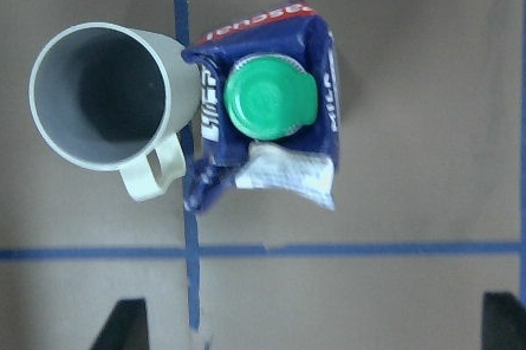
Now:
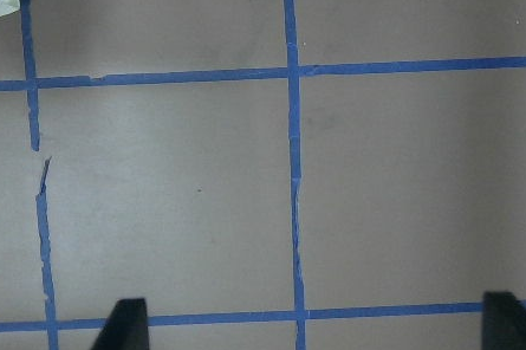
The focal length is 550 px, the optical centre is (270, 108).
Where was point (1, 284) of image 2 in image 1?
out of view
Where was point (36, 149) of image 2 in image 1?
[195, 328]
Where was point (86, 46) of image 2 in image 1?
[262, 208]
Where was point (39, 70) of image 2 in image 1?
[202, 236]
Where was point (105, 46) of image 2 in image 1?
[285, 209]
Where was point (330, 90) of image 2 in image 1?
out of view
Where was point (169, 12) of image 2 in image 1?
[369, 169]
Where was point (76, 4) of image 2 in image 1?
hidden
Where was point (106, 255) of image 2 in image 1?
out of view
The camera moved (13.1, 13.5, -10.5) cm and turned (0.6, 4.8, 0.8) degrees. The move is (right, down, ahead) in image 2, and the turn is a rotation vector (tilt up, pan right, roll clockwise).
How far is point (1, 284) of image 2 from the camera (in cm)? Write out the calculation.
Same point in image 1: out of view, so can't triangulate
Estimated depth ~ 53.5 cm
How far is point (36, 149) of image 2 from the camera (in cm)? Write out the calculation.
Same point in image 1: (195, 328)
Lens distortion: small
Without the rotation = (195, 328) rotated by (-0.6, -4.8, -0.8) degrees = (150, 339)
Parallax in y = 339 - 149 = 190 px
Pixels from centre = 339 - 108 = 231 px
Depth = (focal length * move down - pixels from centre * move ahead) / parallax = (550 * 13.5 - 231 * (-10.5)) / 190 = (7425 - (-2425.5)) / 190 = 9850.5 / 190 = 51.8 cm
